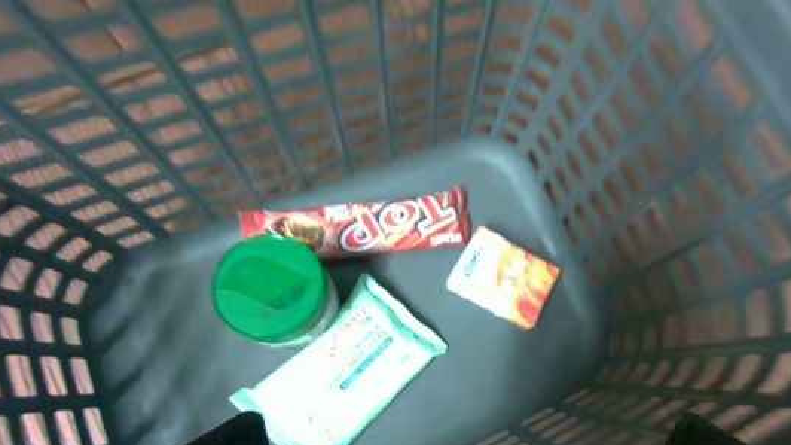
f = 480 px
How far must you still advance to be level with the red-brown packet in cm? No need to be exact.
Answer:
Around 28 centimetres to go.
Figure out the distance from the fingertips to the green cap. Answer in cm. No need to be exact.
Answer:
23 centimetres from the fingertips.
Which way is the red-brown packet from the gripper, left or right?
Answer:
Pretty sure it's left.
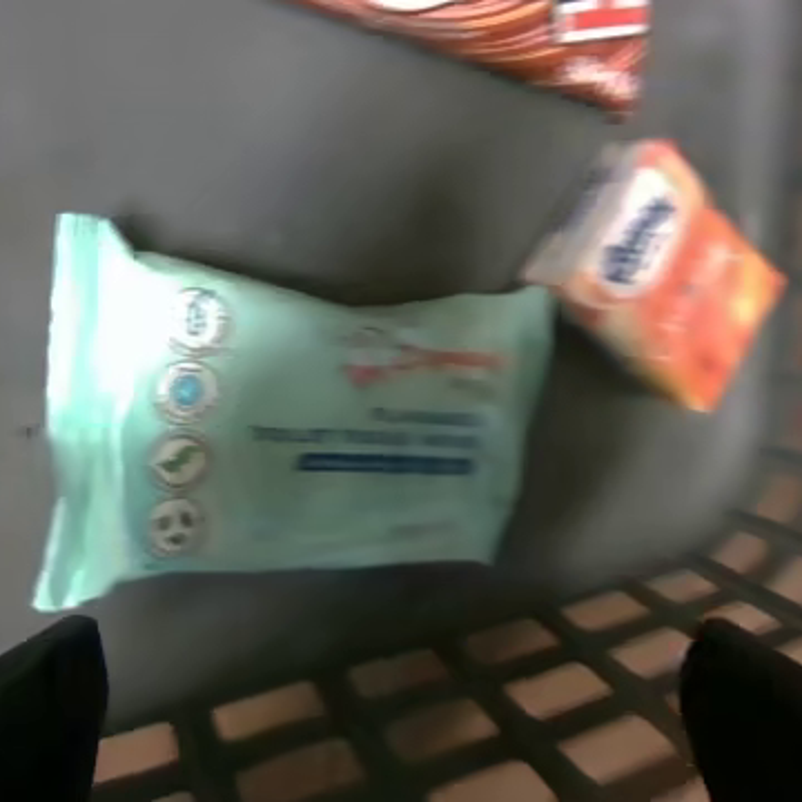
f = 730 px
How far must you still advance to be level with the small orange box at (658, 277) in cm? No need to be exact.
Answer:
Around 13 centimetres to go.
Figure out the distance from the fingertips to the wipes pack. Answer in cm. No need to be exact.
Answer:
9 centimetres from the fingertips.
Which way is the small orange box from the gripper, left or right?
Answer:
Pretty sure it's right.
